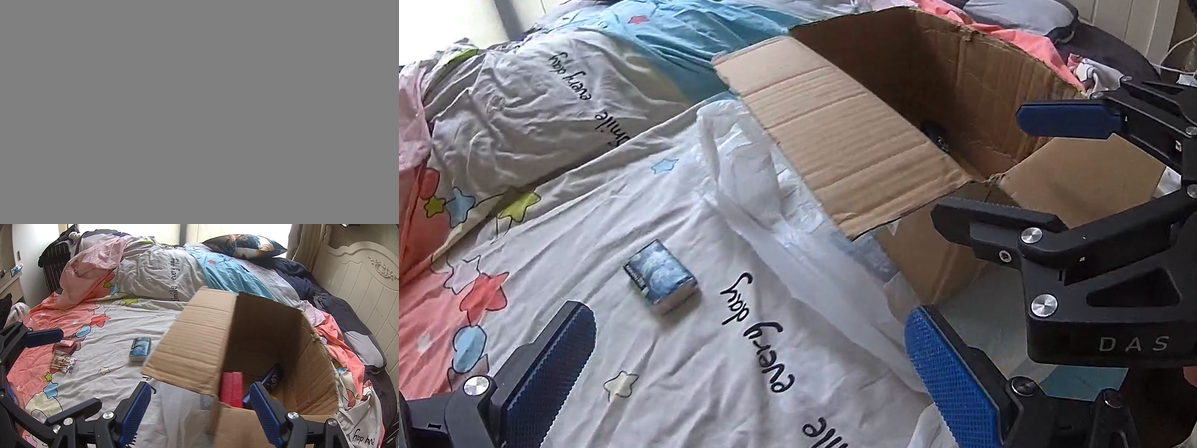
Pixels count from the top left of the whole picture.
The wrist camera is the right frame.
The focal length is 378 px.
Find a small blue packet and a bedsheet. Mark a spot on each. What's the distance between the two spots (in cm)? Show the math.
Small blue packet: at (661, 277), depth ≈ 32.2 cm
Bedsheet: at (666, 423), depth ≈ 24.6 cm
Difference across the image ≈ 10.2 cm
Depth difference = 32.2 - 24.6 = 7.6 cm
Total distance = √(difference across the image² + depth difference²) = √(10.2² + 7.6²) = 12.7 cm
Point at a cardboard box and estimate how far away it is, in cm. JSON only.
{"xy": [856, 147], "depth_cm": 20.4}
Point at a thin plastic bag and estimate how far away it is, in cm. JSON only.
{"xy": [783, 233], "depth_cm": 34.8}
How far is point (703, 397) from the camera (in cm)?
25.9
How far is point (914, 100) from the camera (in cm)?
43.1
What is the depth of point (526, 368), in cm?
7.3
